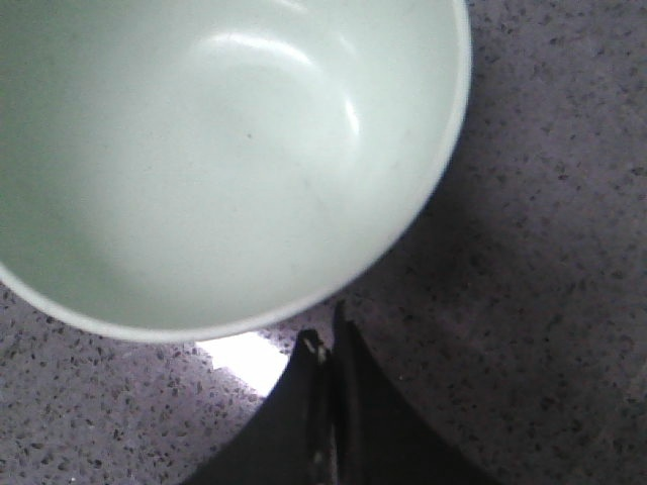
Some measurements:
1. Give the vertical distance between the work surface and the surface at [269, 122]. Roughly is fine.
0 centimeters.
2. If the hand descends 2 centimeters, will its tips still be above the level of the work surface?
Yes.
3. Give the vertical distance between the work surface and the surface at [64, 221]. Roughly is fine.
3 centimeters.
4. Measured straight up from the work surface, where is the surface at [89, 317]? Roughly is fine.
5 centimeters.
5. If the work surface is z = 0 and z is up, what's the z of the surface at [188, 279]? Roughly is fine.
2 centimeters.
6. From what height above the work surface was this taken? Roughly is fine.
16 centimeters.
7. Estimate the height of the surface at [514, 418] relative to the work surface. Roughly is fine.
0 centimeters.
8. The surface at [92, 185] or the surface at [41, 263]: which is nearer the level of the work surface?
The surface at [92, 185].
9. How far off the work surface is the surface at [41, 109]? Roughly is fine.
3 centimeters.
